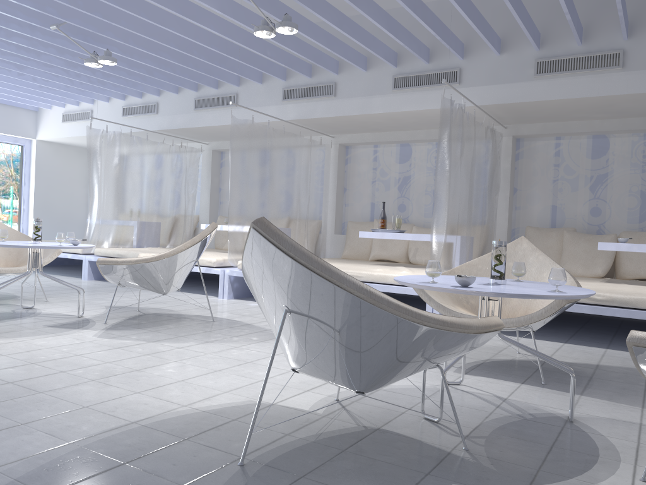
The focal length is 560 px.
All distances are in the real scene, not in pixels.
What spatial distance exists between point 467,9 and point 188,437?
12.5 ft

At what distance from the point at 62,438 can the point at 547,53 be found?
488 centimetres

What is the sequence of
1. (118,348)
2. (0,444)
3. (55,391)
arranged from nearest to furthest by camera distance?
(0,444) → (55,391) → (118,348)

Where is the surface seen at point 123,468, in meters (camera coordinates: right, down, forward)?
(-0.58, 0.66, 1.64)

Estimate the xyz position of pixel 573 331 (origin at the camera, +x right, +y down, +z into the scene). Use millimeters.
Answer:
(2073, 738, 4624)

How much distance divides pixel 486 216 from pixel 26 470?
16.0 ft

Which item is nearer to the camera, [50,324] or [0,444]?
[0,444]

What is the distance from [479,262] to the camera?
11.8 feet

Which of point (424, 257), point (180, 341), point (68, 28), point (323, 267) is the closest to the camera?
point (323, 267)

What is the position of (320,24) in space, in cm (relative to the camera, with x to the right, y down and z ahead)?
(-2, -244, 627)

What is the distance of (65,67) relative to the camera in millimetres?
6406

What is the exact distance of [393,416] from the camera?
223 cm

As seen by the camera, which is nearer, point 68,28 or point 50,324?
point 50,324

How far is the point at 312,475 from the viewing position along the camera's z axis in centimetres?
165

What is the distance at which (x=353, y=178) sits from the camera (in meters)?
7.39

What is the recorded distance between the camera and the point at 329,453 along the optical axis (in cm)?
183

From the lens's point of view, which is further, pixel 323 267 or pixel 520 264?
pixel 520 264

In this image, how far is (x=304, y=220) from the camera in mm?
6815

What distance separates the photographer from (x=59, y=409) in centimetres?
212

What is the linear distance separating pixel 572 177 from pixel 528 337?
99.7 inches

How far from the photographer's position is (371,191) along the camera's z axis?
7.26 metres

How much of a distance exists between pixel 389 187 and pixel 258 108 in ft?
6.25

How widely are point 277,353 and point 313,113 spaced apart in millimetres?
3689
